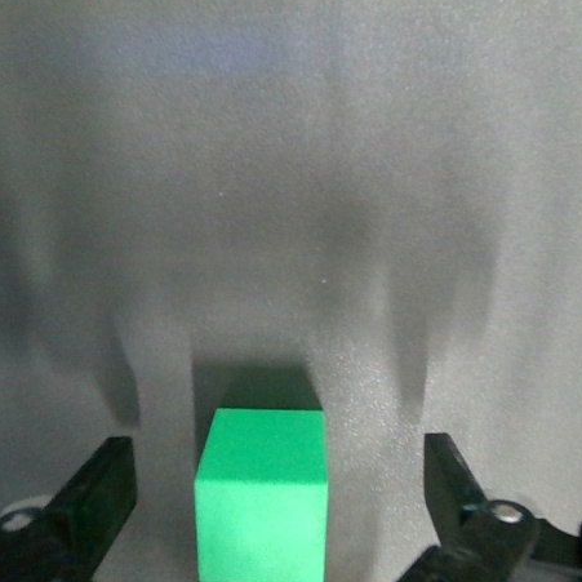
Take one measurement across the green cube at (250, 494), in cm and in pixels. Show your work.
Actual size: about 3.3 cm
Opposite edges: (195, 494), (328, 494)
Apparent size = 328 - 195 = 133 px
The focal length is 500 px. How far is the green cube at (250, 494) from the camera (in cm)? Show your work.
Depth = focal length * actual size / apparent size = 500 * 3.3 / 133 = 12.4 cm
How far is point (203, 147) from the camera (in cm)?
13.4
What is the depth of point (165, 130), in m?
0.132
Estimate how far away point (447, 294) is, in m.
0.147
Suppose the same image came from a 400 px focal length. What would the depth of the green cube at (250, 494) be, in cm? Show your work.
Depth = focal length * actual size / apparent size = 400 * 3.3 / 133 = 9.9 cm
